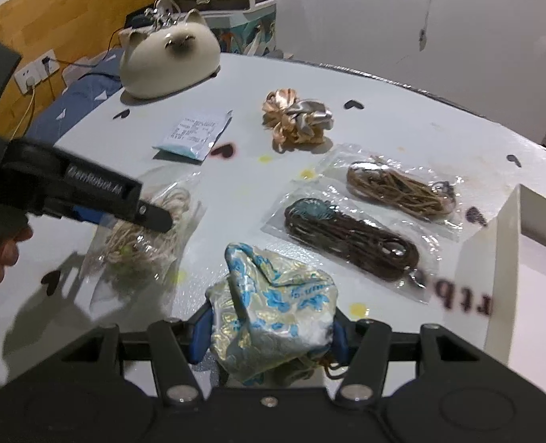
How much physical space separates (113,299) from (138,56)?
36.6cm

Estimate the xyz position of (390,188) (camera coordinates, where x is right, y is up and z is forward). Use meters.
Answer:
(0.115, 0.033, 0.274)

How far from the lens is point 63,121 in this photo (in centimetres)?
64.4

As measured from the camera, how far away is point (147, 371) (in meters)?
0.19

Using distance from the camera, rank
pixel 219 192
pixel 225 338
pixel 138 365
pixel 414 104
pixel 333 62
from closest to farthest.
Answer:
1. pixel 225 338
2. pixel 138 365
3. pixel 219 192
4. pixel 414 104
5. pixel 333 62

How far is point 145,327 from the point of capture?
0.701 feet

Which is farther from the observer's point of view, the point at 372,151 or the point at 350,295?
the point at 372,151

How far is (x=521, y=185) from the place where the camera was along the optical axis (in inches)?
8.85

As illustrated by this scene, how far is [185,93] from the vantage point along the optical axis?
43.7cm

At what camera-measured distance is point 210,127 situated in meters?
0.36

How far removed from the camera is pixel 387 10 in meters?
0.78

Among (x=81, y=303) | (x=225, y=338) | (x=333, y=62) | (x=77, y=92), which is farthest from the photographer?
(x=333, y=62)

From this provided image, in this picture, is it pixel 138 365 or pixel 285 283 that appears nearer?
pixel 285 283

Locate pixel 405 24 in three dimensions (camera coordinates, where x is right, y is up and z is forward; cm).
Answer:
(45.5, 68.9, 78.7)

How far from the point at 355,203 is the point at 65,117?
808mm

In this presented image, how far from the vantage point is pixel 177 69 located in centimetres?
41.0

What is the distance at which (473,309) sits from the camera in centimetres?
20.8

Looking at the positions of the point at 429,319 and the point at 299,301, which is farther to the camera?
the point at 429,319

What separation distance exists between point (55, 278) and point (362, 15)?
1.13 m

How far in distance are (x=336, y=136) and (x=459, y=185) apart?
16.1 centimetres

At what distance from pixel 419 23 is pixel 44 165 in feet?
3.62

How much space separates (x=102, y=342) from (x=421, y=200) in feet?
0.94

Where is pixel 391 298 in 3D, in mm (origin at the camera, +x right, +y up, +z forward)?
(97, -62, 222)
